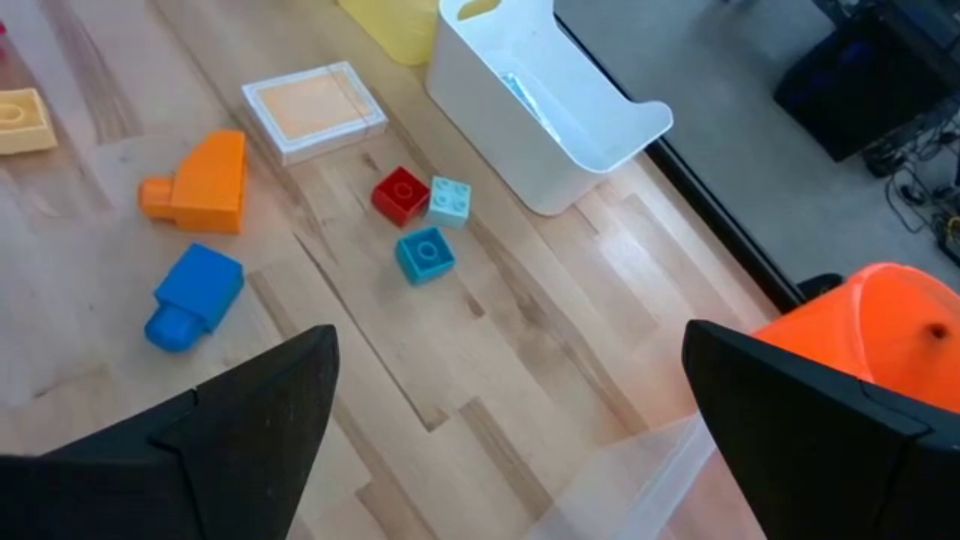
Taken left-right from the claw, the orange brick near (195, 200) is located 187 mm to the left.
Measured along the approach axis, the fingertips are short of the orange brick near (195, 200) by 201 mm.
